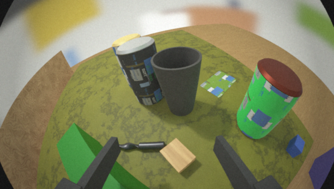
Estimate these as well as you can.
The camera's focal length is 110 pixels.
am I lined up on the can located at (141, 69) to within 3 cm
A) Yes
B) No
B
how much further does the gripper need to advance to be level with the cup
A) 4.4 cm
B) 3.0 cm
A
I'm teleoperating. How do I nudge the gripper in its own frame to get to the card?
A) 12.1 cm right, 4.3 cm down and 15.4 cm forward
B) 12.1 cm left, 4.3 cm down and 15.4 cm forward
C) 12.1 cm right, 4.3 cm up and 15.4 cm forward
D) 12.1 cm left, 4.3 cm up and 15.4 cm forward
C
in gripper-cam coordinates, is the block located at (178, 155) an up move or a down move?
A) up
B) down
B
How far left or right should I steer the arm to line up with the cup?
1.4 cm right
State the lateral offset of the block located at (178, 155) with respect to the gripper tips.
1.5 cm right
